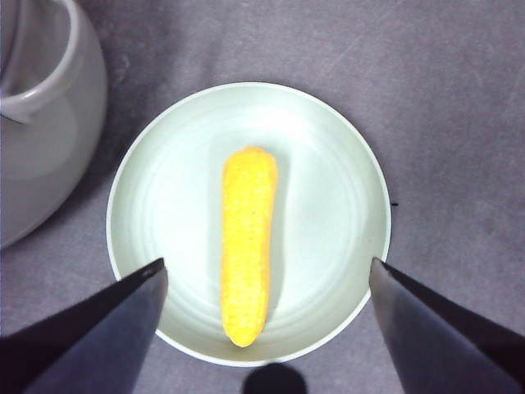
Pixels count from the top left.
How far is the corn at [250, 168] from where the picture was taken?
Depth: 25.5 cm.
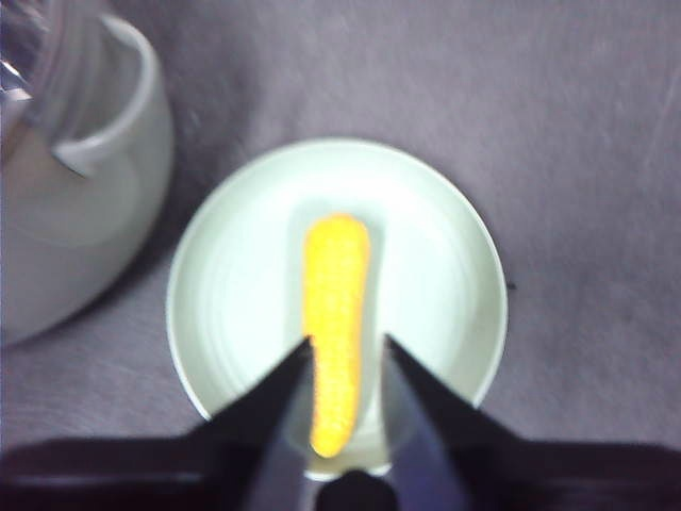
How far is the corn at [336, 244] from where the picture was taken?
Depth: 28.0 cm.
